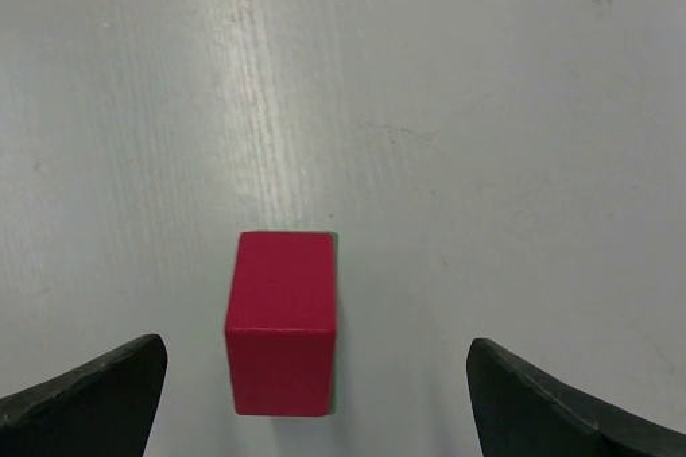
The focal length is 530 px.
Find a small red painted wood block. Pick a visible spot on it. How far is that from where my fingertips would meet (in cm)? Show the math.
Where the fingertips would meet: pixel (313, 350), depth ≈ 14.9 cm
Small red painted wood block: pixel (282, 316), depth ≈ 14.2 cm
Ahead = object depth − fingertip depth = 14.2 − 14.9 = -0.7 cm
Right of the fingertips ≈ -0.8 cm
Down from the fingertips ≈ -1.0 cm
Distance = √(ahead² + right² + down²) = √((-0.7)² + (-0.8)² + (-1.0)²) = 1.5 cm
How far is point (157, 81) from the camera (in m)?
0.239
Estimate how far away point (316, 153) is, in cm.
24.3
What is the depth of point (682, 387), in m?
0.252
